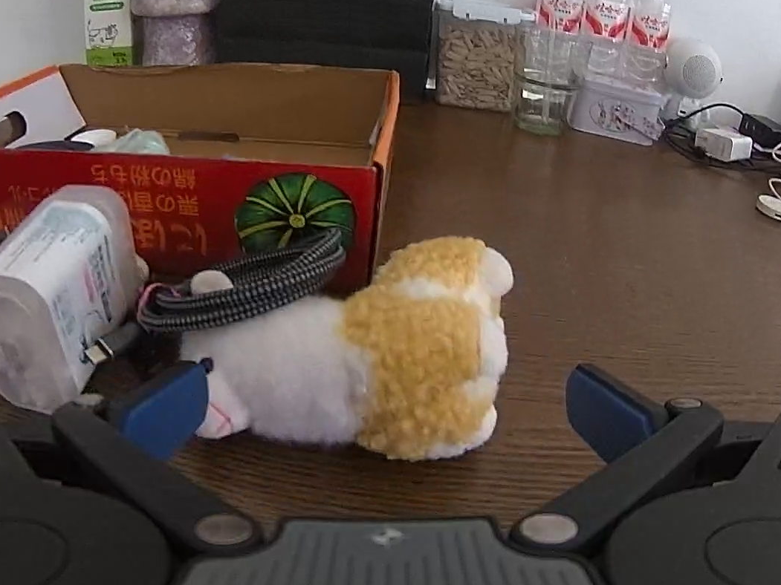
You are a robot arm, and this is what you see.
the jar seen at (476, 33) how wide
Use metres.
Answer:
0.091
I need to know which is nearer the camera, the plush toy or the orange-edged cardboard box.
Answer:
plush toy
